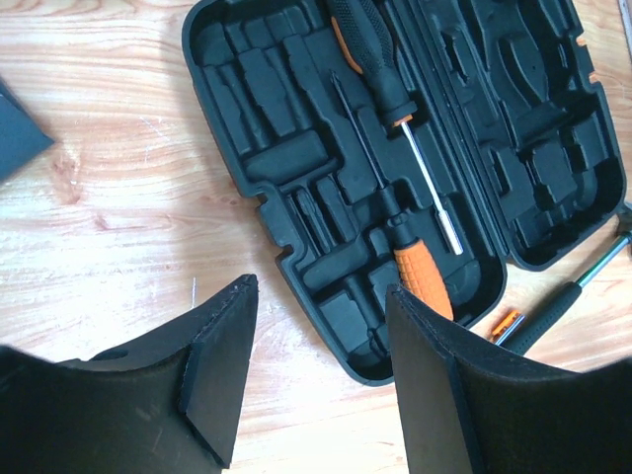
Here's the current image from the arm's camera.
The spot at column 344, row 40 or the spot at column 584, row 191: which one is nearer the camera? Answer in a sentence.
The spot at column 344, row 40 and the spot at column 584, row 191 differ in depth, and the closer of them is the spot at column 344, row 40.

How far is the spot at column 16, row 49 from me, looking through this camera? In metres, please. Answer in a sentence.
The spot at column 16, row 49 appears at a camera distance of 0.203 metres.

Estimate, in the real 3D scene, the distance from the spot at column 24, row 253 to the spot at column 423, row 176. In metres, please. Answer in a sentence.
The distance of the spot at column 24, row 253 from the spot at column 423, row 176 is about 0.242 metres.

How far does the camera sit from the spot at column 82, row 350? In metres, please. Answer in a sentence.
By my estimate, the spot at column 82, row 350 is 0.216 metres from the camera.

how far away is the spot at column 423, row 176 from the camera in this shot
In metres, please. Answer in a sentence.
The spot at column 423, row 176 is at a depth of 0.263 metres.

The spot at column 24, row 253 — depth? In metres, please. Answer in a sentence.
The depth at the spot at column 24, row 253 is 0.205 metres.

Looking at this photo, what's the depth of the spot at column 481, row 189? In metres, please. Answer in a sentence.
The z-distance from the camera to the spot at column 481, row 189 is 0.273 metres.

